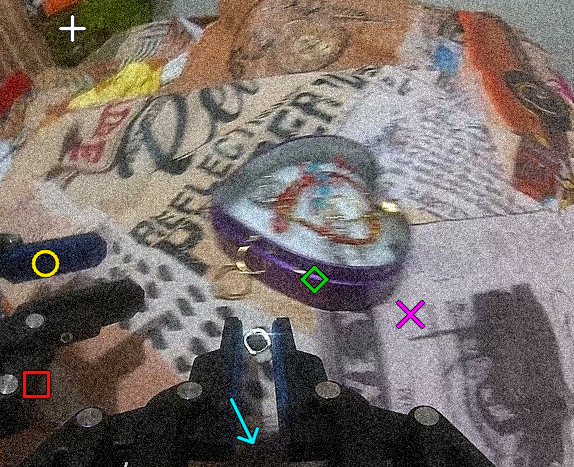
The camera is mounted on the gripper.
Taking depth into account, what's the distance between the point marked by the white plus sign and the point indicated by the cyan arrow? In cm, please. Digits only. 171.5
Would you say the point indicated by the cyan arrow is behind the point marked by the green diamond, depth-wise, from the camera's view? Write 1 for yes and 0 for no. 0
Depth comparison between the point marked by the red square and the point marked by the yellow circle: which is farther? point marked by the yellow circle
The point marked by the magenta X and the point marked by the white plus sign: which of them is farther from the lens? point marked by the white plus sign
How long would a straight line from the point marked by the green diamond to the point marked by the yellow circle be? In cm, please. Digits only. 12.4
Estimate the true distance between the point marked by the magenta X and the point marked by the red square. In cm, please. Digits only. 16.1
